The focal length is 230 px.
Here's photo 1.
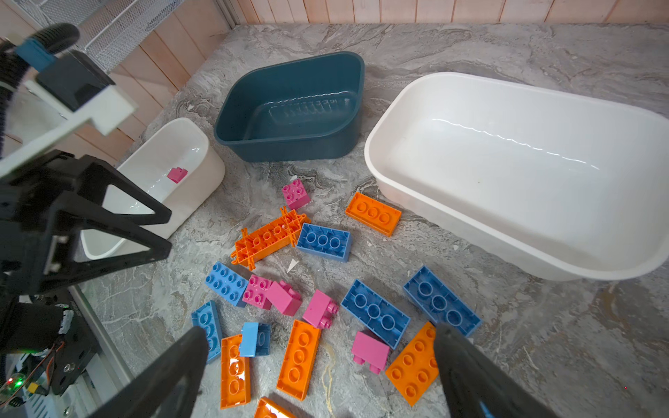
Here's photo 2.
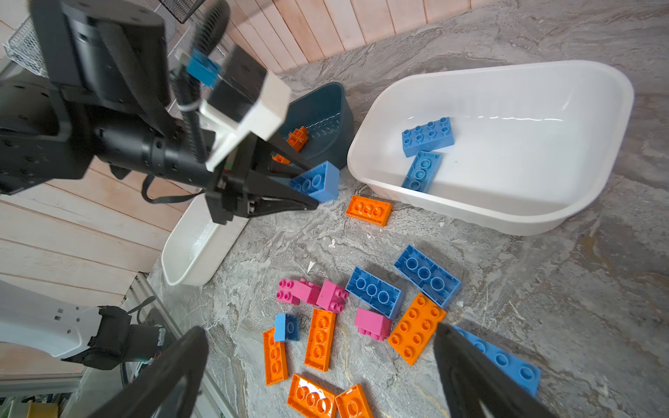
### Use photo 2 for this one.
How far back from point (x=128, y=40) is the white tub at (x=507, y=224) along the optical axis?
~5.9 centimetres

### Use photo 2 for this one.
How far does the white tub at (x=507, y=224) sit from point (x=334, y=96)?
~35.1 centimetres

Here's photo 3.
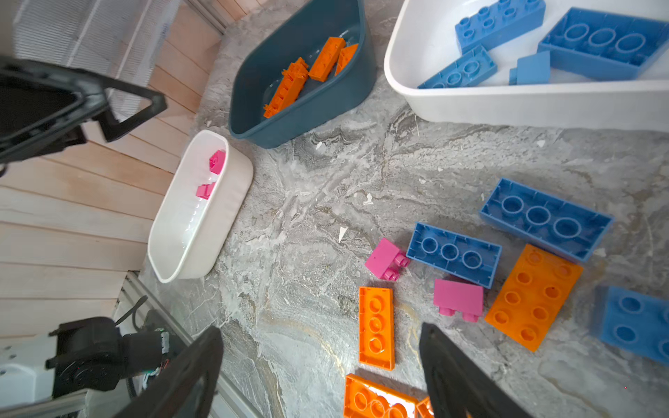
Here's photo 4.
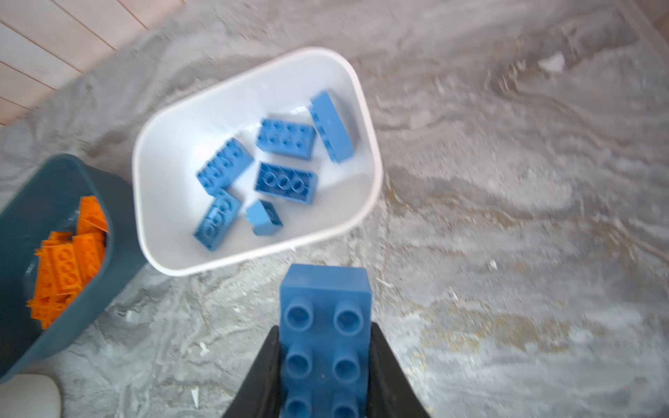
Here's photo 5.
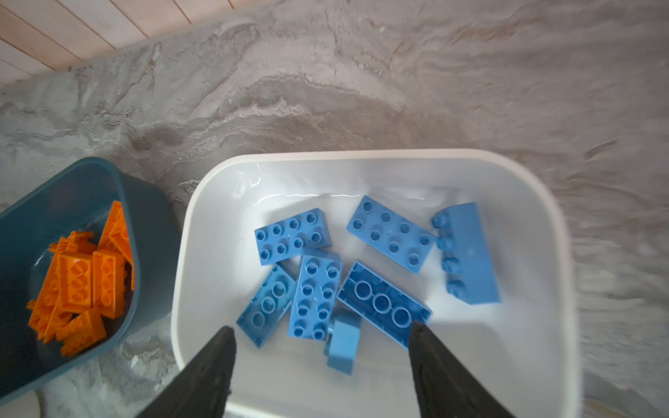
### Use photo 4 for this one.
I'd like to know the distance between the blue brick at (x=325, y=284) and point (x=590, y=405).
~27.8 centimetres

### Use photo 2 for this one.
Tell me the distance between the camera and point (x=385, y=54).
~49.1 centimetres

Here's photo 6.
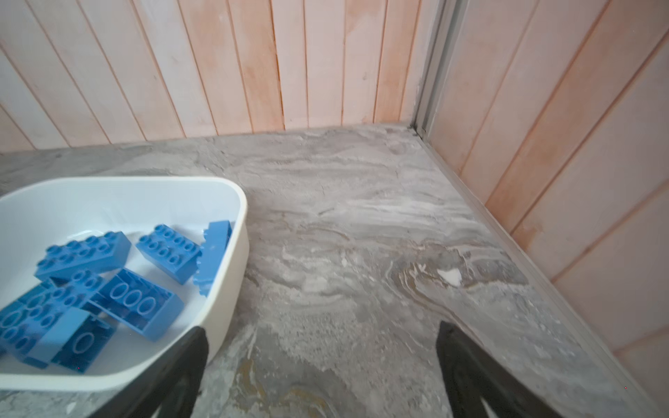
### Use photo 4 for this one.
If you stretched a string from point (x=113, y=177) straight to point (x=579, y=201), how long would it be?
~51.4 centimetres

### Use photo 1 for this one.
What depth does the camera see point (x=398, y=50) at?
~43.1 centimetres

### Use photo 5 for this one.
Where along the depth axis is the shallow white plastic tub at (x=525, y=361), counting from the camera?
~13.9 centimetres

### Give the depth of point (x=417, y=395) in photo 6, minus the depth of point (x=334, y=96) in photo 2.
-29.1 centimetres

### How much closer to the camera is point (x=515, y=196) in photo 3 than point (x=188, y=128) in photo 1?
26.6 centimetres

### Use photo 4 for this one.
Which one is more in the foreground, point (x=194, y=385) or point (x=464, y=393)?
Point (x=464, y=393)

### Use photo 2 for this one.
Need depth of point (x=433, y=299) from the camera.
~24.1 centimetres

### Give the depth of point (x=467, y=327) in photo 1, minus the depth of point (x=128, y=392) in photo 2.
15.3 centimetres

